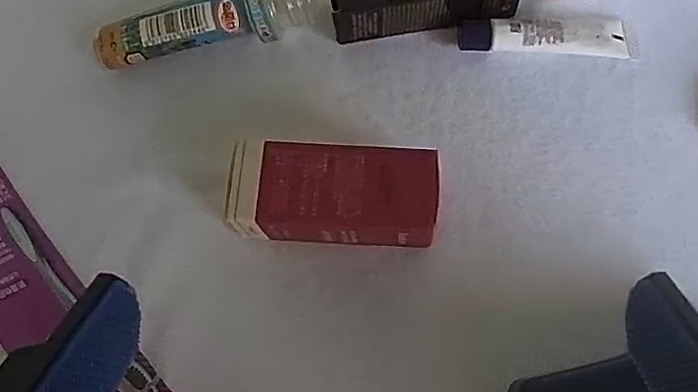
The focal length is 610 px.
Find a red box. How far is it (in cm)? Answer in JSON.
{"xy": [342, 195], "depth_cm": 19.4}
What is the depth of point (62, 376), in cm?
7.9
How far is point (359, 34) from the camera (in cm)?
24.4
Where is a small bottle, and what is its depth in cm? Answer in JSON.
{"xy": [193, 20], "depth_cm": 23.0}
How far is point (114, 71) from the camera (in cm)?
24.4
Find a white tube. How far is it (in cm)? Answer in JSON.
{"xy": [559, 37], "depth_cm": 24.1}
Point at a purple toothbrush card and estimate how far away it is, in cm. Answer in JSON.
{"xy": [6, 257], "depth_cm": 19.6}
